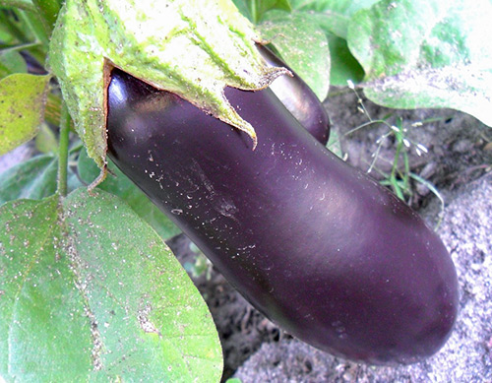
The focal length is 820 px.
(1) camera distance: the green leaf at (128,195) less than the eggplant at (290,223)? (Y/N)
Solution: N
(2) Which is closer to where the photo was taken from, point (92,2) or the sunlit leaf at (300,46)? Answer in a sentence.
Solution: Between point (92,2) and the sunlit leaf at (300,46), the one that comes first in depth is point (92,2).
(3) Which is further into the scene, the plant stem at (63,151) or point (95,108)? Answer in a sentence.
Solution: Measured from the camera, the farther of the plant stem at (63,151) and point (95,108) is the plant stem at (63,151).
(4) checking depth order, point (218,154) or point (422,327) nearer the camera? Answer in a sentence.
Solution: Of point (218,154) and point (422,327), nearest the camera position is point (218,154).
